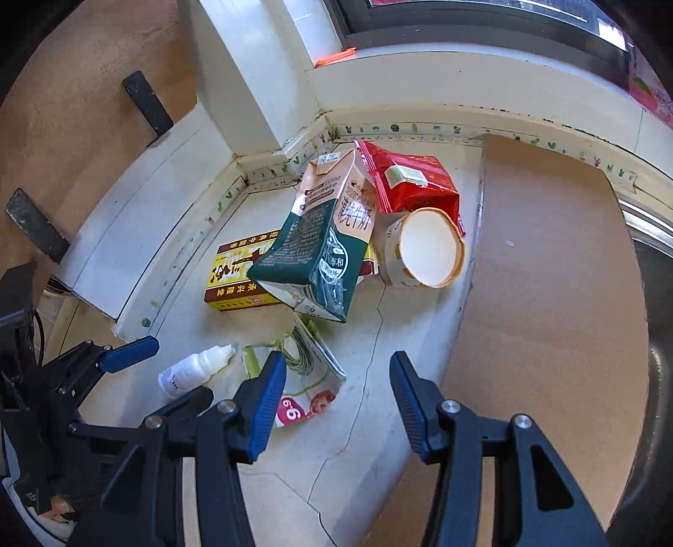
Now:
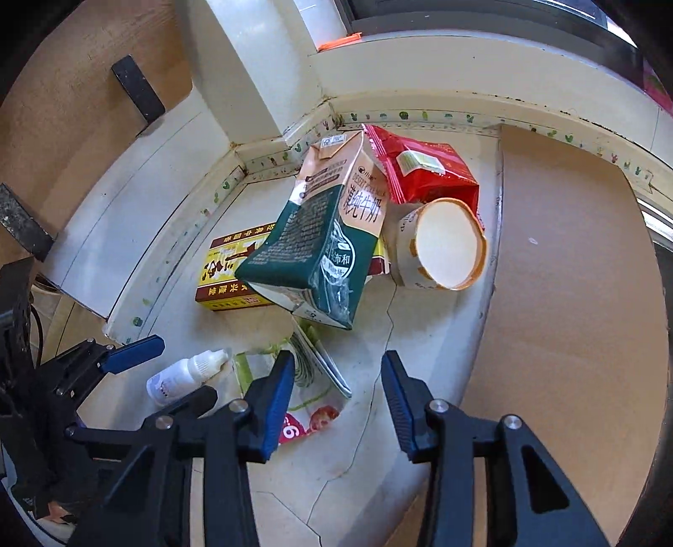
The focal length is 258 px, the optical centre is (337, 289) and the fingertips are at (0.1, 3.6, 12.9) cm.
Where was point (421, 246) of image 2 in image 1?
[405, 250]
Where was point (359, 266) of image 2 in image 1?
[351, 268]
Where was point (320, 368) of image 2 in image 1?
[319, 356]
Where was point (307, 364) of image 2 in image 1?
[307, 354]
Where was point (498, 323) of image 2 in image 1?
[476, 316]
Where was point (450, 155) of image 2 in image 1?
[434, 168]
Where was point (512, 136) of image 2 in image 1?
[495, 146]
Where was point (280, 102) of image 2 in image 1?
[279, 116]
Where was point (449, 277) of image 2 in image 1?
[431, 276]
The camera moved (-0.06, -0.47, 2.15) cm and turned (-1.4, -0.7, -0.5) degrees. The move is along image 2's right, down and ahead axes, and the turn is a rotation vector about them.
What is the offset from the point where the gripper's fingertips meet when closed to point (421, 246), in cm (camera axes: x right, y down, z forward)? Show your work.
Same point in image 1: (405, 250)
Lens distortion: too large to triangulate
Estimated depth: about 12.2 cm
Right of the camera: about 4.2 cm
Down from the camera: about -2.1 cm
Offset = (right, down, depth) - fingertips = (4.2, -2.1, 12.2) - (0.1, 3.6, 12.9) = (4.1, -5.7, -0.7) cm
Would the fingertips close on that exact spot? no
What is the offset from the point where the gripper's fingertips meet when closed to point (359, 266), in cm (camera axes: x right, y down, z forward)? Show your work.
Same point in image 1: (351, 268)
Lens distortion: small
With the camera's turn undone = (351, 268) rotated by (1.4, 0.7, 0.5) degrees = (354, 262)
Disparity in x = 354 - 359 = -5 px, too small to triangulate
Estimated depth: about 12.0 cm
Right of the camera = (x - centre x) * depth / focal length = (359 - 337) * 12.0 / 258 = 1.0 cm
Down from the camera = (y - centre y) * depth / focal length = (266 - 289) * 12.0 / 258 = -1.1 cm
Offset = (right, down, depth) - fingertips = (1.0, -1.1, 12.0) - (0.1, 3.6, 12.9) = (0.9, -4.7, -0.9) cm
Would the fingertips close on that exact spot? no
